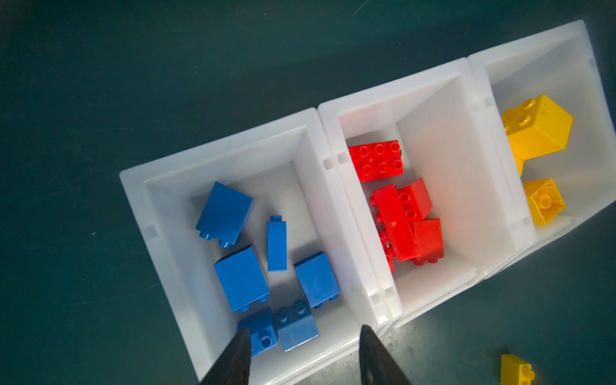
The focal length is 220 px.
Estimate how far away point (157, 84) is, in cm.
19.5
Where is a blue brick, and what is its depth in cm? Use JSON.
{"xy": [238, 269], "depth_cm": 17.2}
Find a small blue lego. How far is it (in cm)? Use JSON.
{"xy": [223, 217], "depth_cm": 17.2}
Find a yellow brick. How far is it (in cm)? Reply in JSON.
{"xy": [537, 123], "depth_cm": 18.5}
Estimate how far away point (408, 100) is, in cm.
17.1
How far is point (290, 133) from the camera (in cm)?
13.7
